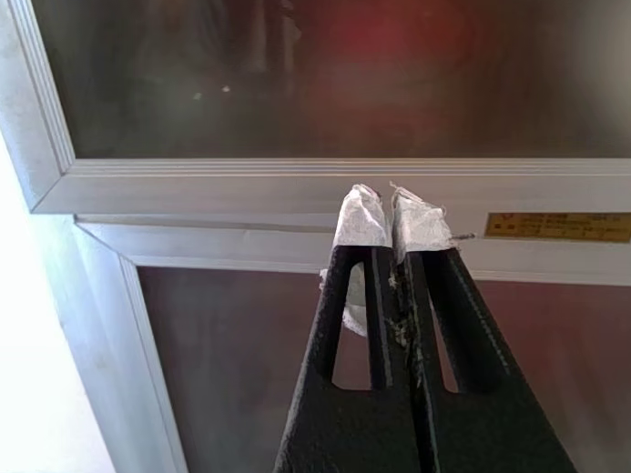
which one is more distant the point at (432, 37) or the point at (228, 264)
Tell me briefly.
The point at (228, 264), I'd say.
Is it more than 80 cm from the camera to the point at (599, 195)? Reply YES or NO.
NO
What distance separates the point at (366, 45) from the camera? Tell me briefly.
About 31.7 cm.
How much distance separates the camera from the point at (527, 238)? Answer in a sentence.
It's about 36.2 cm away.
